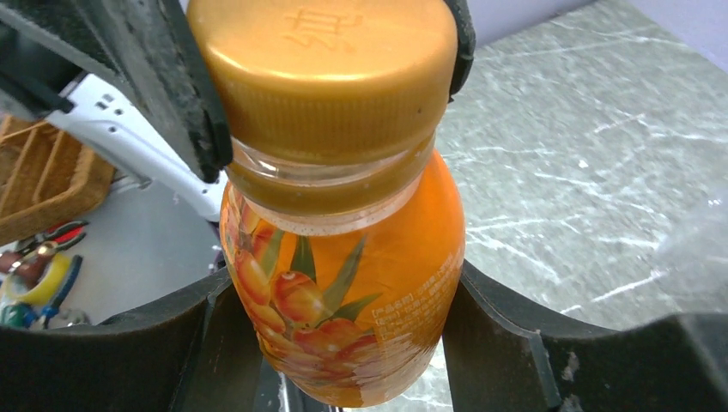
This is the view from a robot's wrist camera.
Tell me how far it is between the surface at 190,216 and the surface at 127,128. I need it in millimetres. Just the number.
332
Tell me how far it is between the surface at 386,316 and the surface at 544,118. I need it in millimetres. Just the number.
618
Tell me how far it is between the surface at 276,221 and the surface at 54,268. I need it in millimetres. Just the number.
788
